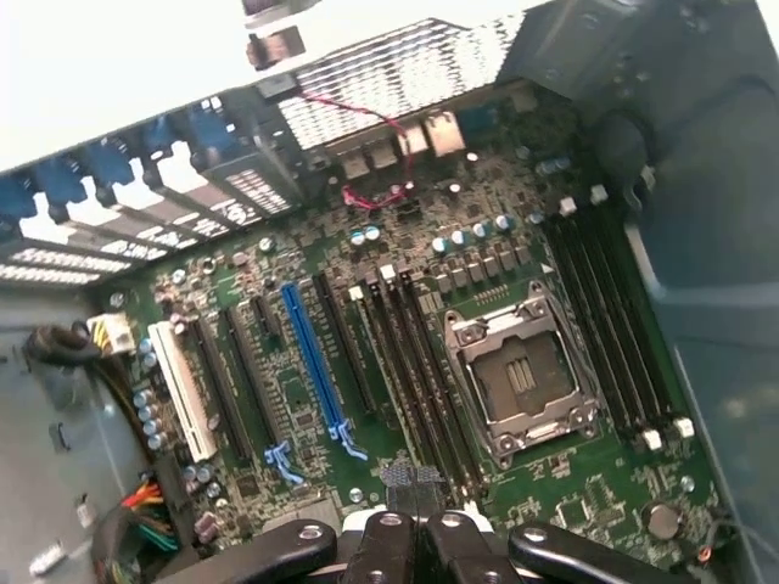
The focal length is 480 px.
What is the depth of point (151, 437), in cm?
29.4
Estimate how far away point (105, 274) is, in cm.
28.9
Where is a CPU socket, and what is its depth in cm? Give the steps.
Location: (528, 382)
Edge pixels: (500, 309), (547, 439)
Size in the image = √((547 − 500)² + (439 − 309)²) = 138 px
Real size ≈ 8.5 cm
Distance from the camera = focal length × real size ÷ size in the image = 480 × 8.5 ÷ 138 = 29.6 cm
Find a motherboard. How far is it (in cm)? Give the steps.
Location: (455, 335)
Edge pixels: (176, 463), (649, 304)
Size in the image = √((649 − 176)² + (463 − 304)²) = 499 px
Real size ≈ 31.3 cm
Distance from the camera = focal length × real size ÷ size in the image = 480 × 31.3 ÷ 499 = 30.1 cm
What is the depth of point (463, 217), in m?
0.30
